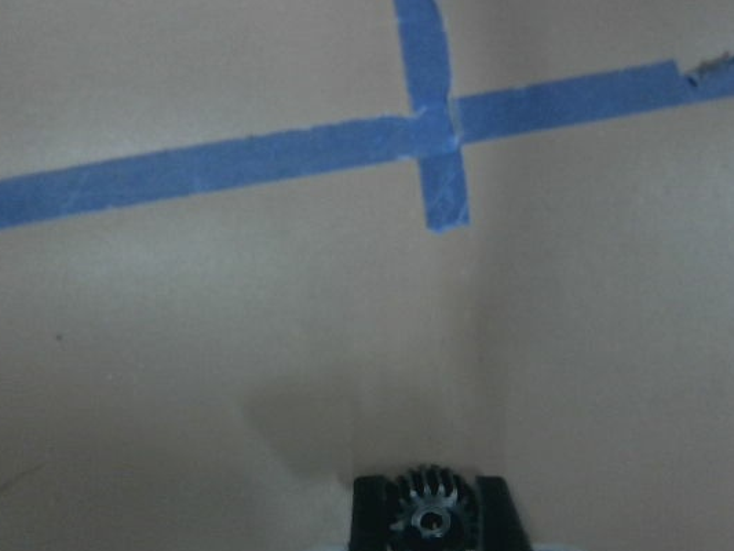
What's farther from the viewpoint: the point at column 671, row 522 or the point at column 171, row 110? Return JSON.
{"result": "point at column 671, row 522"}
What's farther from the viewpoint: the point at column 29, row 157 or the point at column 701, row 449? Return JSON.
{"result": "point at column 701, row 449"}
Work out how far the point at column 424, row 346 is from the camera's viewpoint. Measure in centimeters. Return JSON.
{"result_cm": 14.8}
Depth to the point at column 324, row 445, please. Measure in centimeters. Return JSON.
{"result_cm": 15.2}
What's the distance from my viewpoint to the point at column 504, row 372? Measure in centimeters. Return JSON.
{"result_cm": 15.1}
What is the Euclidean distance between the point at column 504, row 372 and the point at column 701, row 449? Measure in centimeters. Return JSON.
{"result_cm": 5.7}
